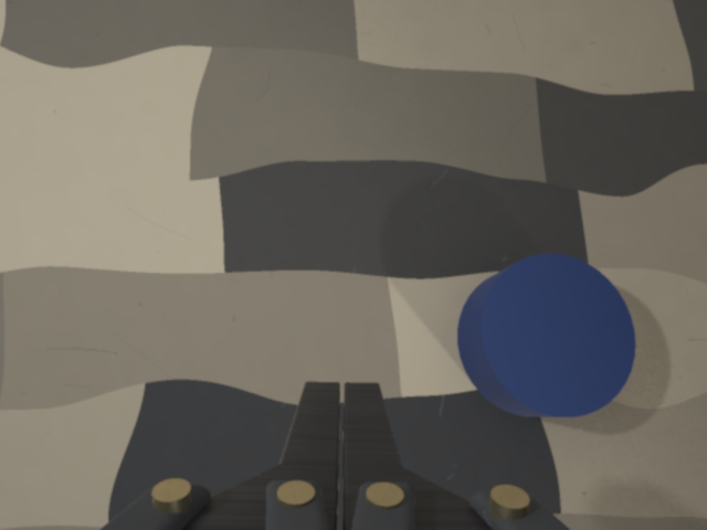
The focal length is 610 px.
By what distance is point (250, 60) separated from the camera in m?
0.224

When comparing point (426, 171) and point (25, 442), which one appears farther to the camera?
point (426, 171)

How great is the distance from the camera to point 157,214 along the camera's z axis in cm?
20.4

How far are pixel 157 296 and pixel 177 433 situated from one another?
0.044m

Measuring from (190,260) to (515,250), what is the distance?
0.116 metres

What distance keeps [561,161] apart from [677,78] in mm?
69

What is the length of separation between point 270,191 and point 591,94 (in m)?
0.136

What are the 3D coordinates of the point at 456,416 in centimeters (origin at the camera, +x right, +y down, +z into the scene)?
(3.5, 5.1, 20.6)

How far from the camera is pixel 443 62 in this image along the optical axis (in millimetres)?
238

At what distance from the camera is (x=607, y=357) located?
19.6 cm

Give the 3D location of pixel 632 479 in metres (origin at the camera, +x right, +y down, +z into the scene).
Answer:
(0.096, 0.074, 0.212)

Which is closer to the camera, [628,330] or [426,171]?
[628,330]

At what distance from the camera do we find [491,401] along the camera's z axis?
0.208 metres

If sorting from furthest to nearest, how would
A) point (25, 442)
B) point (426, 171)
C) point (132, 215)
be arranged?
point (426, 171) → point (132, 215) → point (25, 442)

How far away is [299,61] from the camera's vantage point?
0.227 metres

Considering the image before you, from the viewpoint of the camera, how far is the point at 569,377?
0.193 metres

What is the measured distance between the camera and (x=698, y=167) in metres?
0.247

